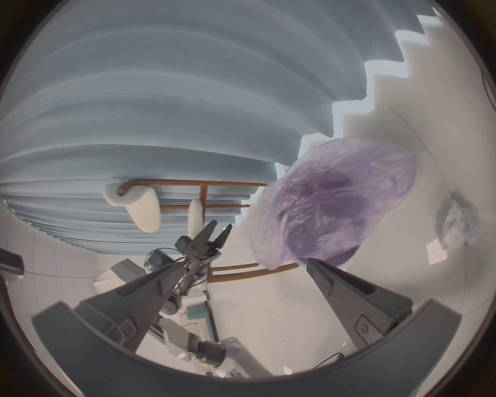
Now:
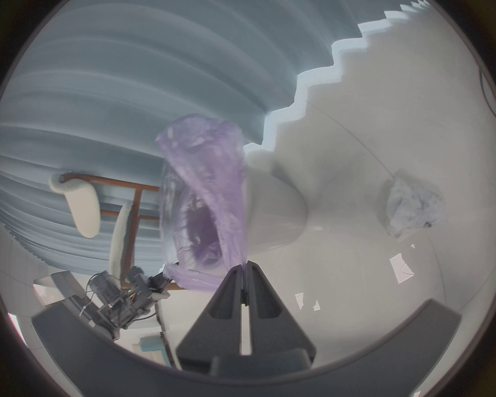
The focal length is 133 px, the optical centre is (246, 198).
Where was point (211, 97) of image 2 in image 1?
[289, 92]
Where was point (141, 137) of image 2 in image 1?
[207, 137]
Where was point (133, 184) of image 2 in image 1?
[197, 181]
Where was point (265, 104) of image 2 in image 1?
[335, 93]
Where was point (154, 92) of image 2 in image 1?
[224, 88]
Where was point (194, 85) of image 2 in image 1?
[271, 78]
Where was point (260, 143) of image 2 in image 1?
[329, 135]
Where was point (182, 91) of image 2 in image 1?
[260, 88]
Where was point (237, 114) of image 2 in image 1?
[312, 108]
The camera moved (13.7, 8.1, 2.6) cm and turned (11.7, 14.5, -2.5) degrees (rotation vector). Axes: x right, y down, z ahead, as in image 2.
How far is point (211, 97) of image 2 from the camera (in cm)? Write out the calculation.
In image 1: (289, 92)
Lens distortion: too large to triangulate
Depth by eye ≈ 31.2 cm
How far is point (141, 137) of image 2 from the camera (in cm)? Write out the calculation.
In image 1: (207, 137)
Lens distortion: too large to triangulate
Depth by eye ≈ 34.5 cm
